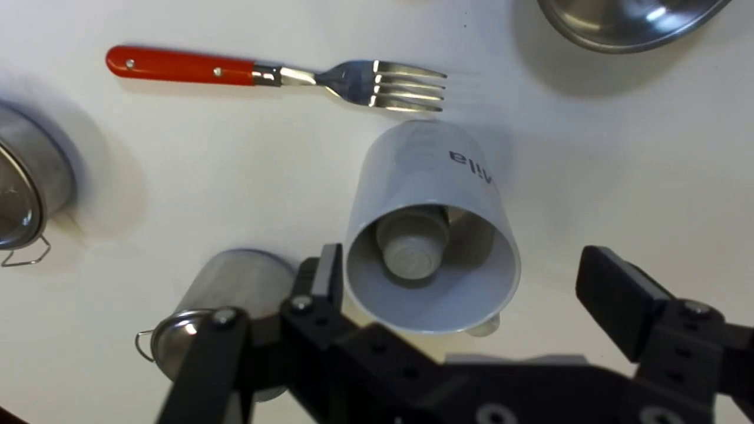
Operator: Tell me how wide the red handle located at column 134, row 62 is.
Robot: 16 mm.
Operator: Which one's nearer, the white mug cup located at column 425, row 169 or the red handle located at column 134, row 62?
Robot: The white mug cup.
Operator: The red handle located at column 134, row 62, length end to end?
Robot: 82 mm.
